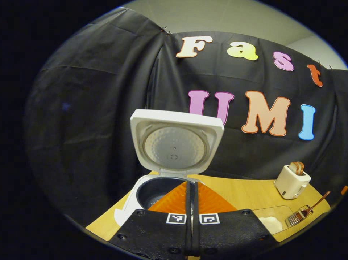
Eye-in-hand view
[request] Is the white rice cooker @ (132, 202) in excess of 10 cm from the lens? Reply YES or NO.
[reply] YES
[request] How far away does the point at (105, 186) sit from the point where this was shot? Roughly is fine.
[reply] The camera is separated from the point at (105, 186) by 52 cm.
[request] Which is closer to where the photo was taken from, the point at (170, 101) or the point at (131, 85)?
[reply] Looking at the point at (170, 101) and the point at (131, 85), what sits nearer the lens is the point at (131, 85).
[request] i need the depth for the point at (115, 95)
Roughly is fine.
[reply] The distance between the lens and the point at (115, 95) is 56 cm.
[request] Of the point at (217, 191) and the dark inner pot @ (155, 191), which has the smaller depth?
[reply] Depth-wise, of the point at (217, 191) and the dark inner pot @ (155, 191), the nearer is the dark inner pot @ (155, 191).
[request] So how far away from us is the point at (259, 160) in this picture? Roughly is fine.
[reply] The point at (259, 160) is at a depth of 60 cm.
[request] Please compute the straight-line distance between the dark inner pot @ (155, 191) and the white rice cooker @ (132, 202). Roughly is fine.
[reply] The estimated distance from the white rice cooker @ (132, 202) to the dark inner pot @ (155, 191) is 10 cm.
